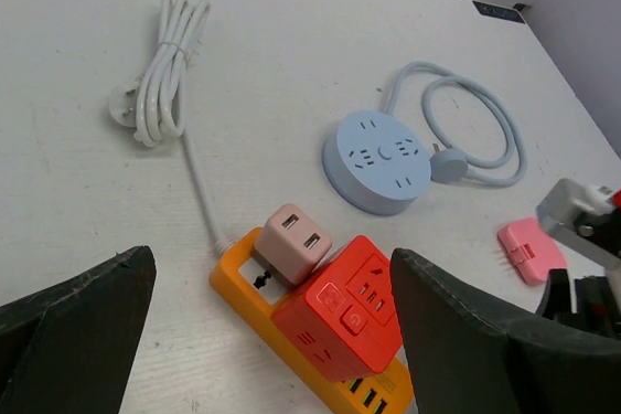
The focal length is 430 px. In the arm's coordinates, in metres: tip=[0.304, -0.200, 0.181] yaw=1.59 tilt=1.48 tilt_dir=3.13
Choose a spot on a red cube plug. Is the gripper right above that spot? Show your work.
Red cube plug: at (336, 318)
Going straight down, the gripper lands at: (180, 368)
Offset right in the picture ≈ 0.064 m
Offset up in the picture ≈ 0.012 m
Picture right, in the arm's axes = (cos(yaw), sin(yaw)) = (cos(1.59), sin(1.59)) = (-0.019, 1.000)
Picture up, in the arm's axes = (-sin(yaw), cos(yaw)) = (-1.000, -0.019)
Move = offset right × picture right + offset up × picture up = 0.064 × (-0.019, 1.000) + 0.012 × (-1.000, -0.019) = (-0.013, 0.064) m
Target = tip + move = (0.304, -0.200) + (-0.013, 0.064) = (0.291, -0.136) m
Distance to move = √((-0.013)² + 0.064²) = 0.065 m
Lined up (within 0.02 m)? 0.065 ≥ 0.02, so no
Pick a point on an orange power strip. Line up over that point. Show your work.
Orange power strip: at (368, 404)
Going straight down, the gripper lands at: (180, 368)
Offset right in the picture ≈ 0.118 m
Offset up in the picture ≈ -0.018 m
Picture right, in the arm's axes = (cos(yaw), sin(yaw)) = (cos(1.59), sin(1.59)) = (-0.019, 1.000)
Picture up, in the arm's axes = (-sin(yaw), cos(yaw)) = (-1.000, -0.019)
Move = offset right × picture right + offset up × picture up = 0.118 × (-0.019, 1.000) + (-0.018) × (-1.000, -0.019) = (0.016, 0.118) m
Target = tip + move = (0.304, -0.200) + (0.016, 0.118) = (0.320, -0.082) m
Distance to move = √(0.016² + 0.118²) = 0.119 m
Lined up before moving (within 0.02 m)? 0.119 ≥ 0.02, so no
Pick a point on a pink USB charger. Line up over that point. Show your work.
Pink USB charger: at (533, 252)
Going straight down, the gripper lands at: (180, 368)
Offset right in the picture ≈ 0.322 m
Offset up in the picture ≈ 0.136 m
Picture right, in the arm's axes = (cos(yaw), sin(yaw)) = (cos(1.59), sin(1.59)) = (-0.019, 1.000)
Picture up, in the arm's axes = (-sin(yaw), cos(yaw)) = (-1.000, -0.019)
Move = offset right × picture right + offset up × picture up = 0.322 × (-0.019, 1.000) + 0.136 × (-1.000, -0.019) = (-0.142, 0.319) m
Target = tip + move = (0.304, -0.200) + (-0.142, 0.319) = (0.162, 0.119) m
Distance to move = √((-0.142)² + 0.319²) = 0.349 m
Lined up before moving (within 0.02 m)? 0.349 ≥ 0.02, so no
